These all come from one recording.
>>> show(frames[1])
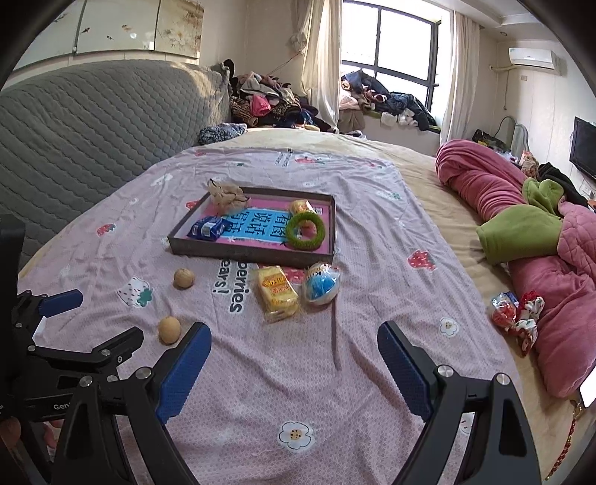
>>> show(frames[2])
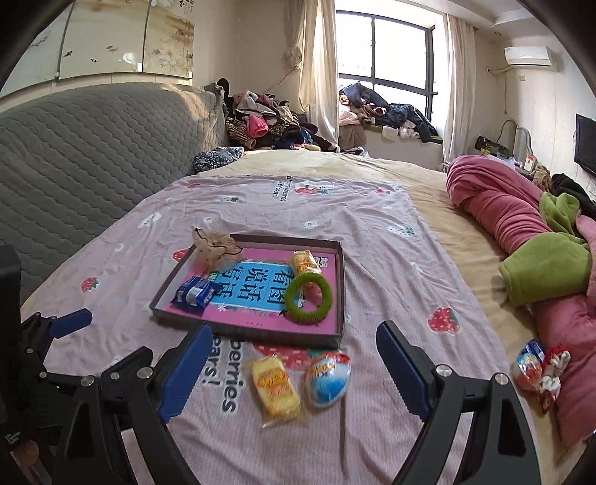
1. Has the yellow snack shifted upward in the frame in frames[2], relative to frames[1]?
no
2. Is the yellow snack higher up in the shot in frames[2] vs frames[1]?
no
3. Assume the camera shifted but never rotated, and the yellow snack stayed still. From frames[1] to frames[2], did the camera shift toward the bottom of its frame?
no
